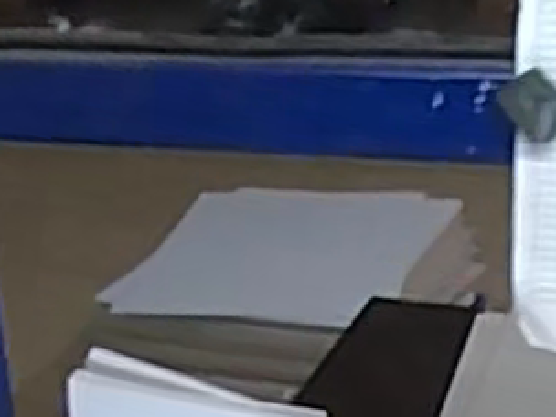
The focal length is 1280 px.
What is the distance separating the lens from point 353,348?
2.022m

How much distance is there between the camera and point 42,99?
887mm

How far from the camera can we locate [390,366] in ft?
6.401

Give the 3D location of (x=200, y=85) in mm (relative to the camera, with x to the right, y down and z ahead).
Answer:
(-51, -80, 835)

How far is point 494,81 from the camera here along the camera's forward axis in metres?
0.757

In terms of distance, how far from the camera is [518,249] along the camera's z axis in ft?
2.554

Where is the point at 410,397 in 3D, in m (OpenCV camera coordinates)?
(0.196, 0.280, 1.883)

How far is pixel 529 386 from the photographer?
203.4 cm

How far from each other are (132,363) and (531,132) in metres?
0.377

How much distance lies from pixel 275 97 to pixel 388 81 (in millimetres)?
77

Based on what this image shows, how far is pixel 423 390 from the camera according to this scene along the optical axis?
6.200 ft

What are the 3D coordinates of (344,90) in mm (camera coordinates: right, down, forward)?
(41, -73, 797)

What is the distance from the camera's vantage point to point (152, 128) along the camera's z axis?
0.860 m

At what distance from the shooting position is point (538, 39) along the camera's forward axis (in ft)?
2.429
